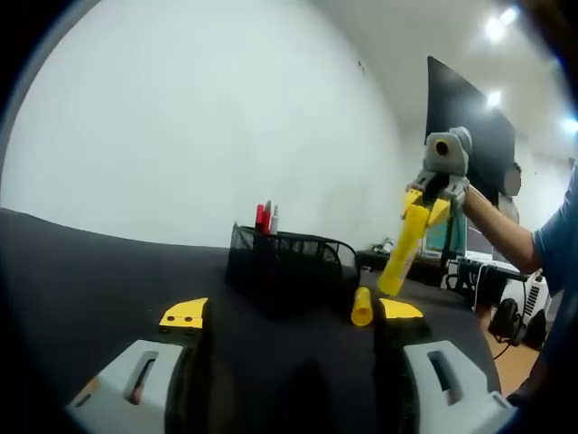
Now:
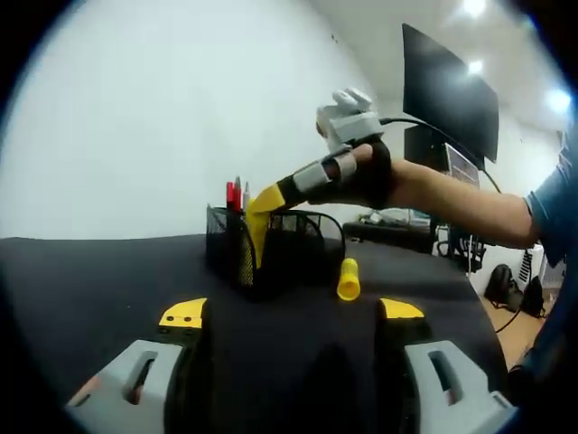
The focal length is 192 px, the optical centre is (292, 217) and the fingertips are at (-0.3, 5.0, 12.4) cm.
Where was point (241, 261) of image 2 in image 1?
[262, 279]
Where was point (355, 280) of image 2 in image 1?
[368, 307]
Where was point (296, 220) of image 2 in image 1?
[317, 246]
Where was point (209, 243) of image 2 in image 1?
[232, 258]
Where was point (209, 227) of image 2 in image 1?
[234, 243]
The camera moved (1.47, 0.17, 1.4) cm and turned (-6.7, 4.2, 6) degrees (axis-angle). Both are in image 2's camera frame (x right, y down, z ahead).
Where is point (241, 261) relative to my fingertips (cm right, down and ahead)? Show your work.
Same point in image 1: (262, 279)
Lens distortion: too large to triangulate
Depth by eye: about 23.0 cm
Right of the camera: about -6.5 cm
Down from the camera: about 5.6 cm
From the fingertips = (right, down, depth) - fingertips = (-6.5, 5.6, 23.0) - (-0.3, 5.0, 12.4) = (-6.2, 0.6, 10.6) cm
Between the fingers? no
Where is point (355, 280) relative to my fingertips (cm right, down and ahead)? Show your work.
Same point in image 1: (368, 307)
Lens distortion: too large to triangulate
Depth by eye: about 22.5 cm
Right of the camera: about 8.0 cm
Down from the camera: about 8.1 cm
From the fingertips = (right, down, depth) - fingertips = (8.0, 8.1, 22.5) - (-0.3, 5.0, 12.4) = (8.3, 3.1, 10.1) cm
Between the fingers? no
